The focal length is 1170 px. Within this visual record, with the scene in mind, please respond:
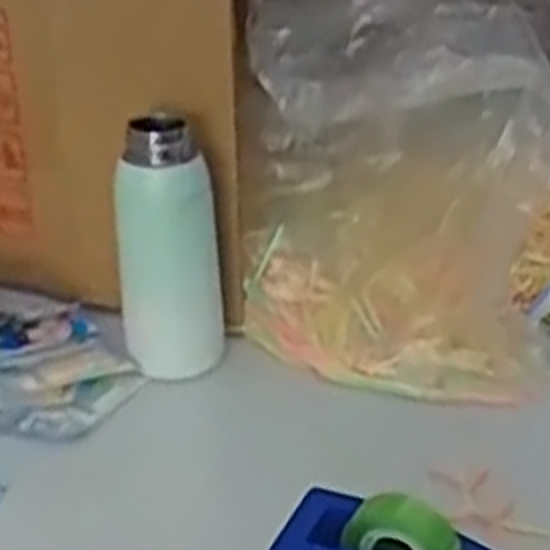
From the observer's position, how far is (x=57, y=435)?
741 mm

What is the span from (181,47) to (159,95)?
39 millimetres

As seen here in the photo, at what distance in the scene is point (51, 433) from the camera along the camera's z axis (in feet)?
2.431

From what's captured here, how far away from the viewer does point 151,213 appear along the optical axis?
744 millimetres

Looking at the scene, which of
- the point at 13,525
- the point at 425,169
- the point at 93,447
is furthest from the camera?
the point at 425,169

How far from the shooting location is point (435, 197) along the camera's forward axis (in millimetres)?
854

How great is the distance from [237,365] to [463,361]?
0.154 m

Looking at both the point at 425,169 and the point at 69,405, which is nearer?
the point at 69,405

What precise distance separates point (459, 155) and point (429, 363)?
0.150 meters

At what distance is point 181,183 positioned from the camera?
742 mm

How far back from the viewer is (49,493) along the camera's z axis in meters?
0.692

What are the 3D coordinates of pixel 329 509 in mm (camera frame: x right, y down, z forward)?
(25, 111, 551)

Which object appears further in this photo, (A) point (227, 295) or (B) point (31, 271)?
(B) point (31, 271)

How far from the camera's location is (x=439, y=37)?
82.2cm

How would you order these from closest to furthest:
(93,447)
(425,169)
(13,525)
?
(13,525) < (93,447) < (425,169)

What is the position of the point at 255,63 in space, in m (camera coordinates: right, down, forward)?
(-0.013, -0.141, 0.798)

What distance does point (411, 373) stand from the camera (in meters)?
0.774

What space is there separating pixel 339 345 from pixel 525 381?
0.126m

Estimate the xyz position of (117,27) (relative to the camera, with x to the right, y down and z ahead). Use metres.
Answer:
(-0.100, -0.158, 0.776)

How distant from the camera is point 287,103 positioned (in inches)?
32.02

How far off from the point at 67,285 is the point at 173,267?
0.505 feet

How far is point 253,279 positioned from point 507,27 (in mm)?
242

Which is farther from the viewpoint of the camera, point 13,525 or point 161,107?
point 161,107
